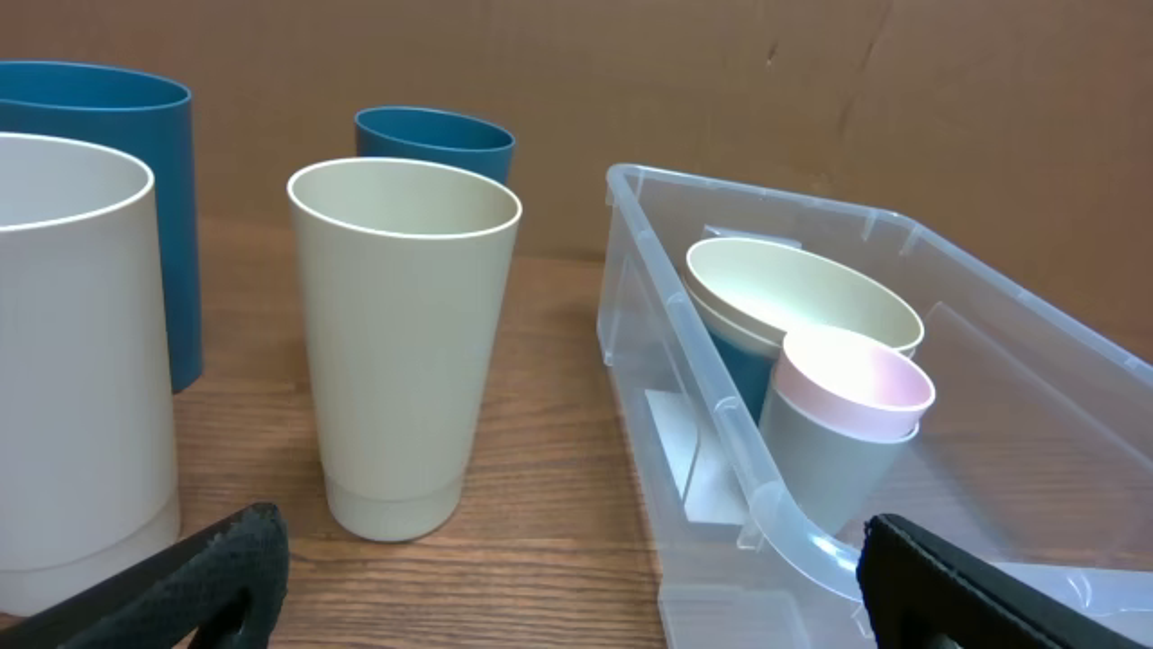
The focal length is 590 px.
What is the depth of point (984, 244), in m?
0.690
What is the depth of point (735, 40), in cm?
53.5
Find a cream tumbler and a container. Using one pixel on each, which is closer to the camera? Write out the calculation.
Cream tumbler: at (366, 269), depth: about 20.2 cm
Container: at (1022, 475), depth: about 36.4 cm
Compare the depths: 20.2 < 36.4
Answer: cream tumbler
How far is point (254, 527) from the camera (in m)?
0.086
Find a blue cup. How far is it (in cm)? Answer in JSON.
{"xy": [114, 118], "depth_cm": 25.6}
